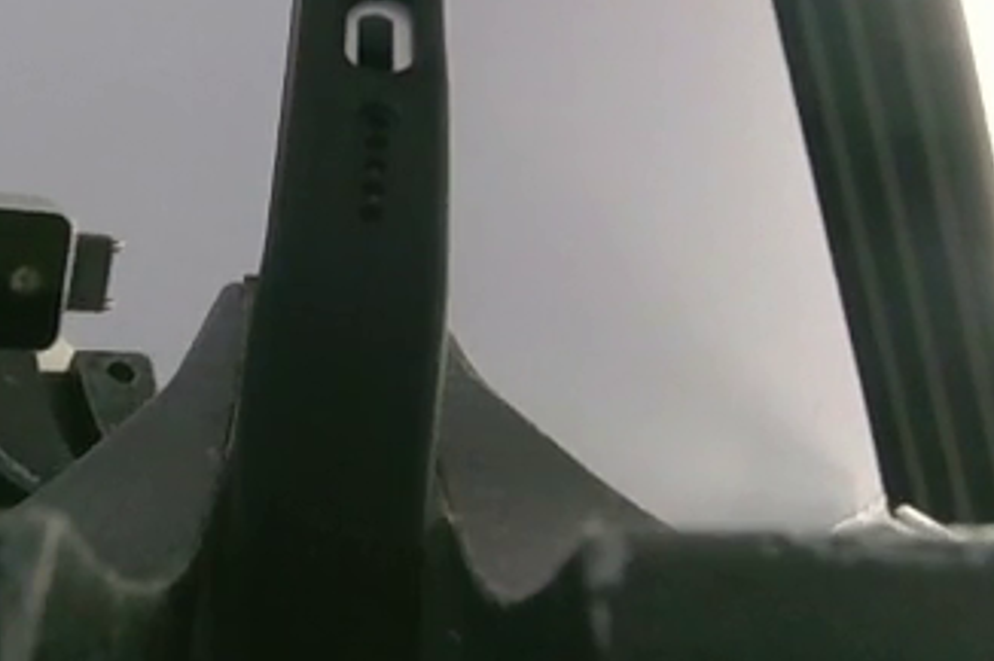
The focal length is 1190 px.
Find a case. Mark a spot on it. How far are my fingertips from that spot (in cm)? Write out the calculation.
Where the fingertips would meet: pixel (334, 306), depth ≈ 14.9 cm
Case: pixel (358, 98), depth ≈ 9.6 cm
Forward = object depth - fingertip depth = 9.6 - 14.9 = -5.3 cm
Right of the fingertips ≈ 0.3 cm
Down from the fingertips ≈ -2.3 cm
Total distance = √(forward² + right² + down²) = √((-5.3)² + 0.3² + (-2.3)²) = 5.8 cm
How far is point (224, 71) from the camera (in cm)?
79.7
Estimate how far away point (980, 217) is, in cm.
254.8
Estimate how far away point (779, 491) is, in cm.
101.7
